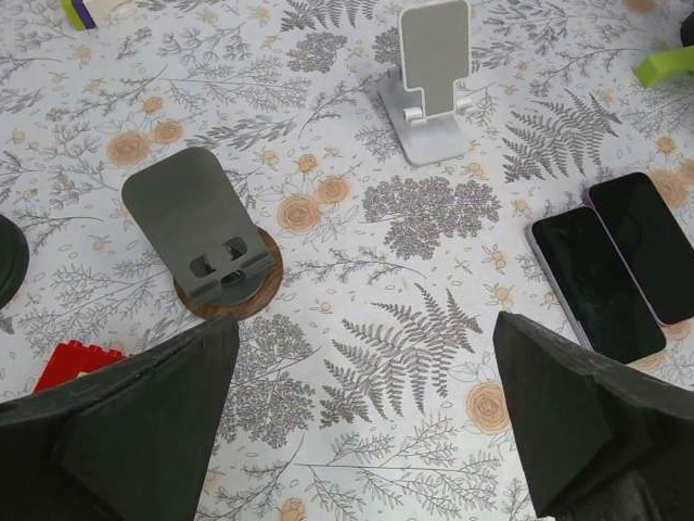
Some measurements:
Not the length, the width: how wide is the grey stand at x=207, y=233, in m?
Close to 0.068 meters.
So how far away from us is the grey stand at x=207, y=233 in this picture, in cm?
Somewhere near 33.2 centimeters.
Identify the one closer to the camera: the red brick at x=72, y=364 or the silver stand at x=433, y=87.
It looks like the red brick is nearer.
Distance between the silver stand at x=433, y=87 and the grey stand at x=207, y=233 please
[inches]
The distance is about 9.3 inches.
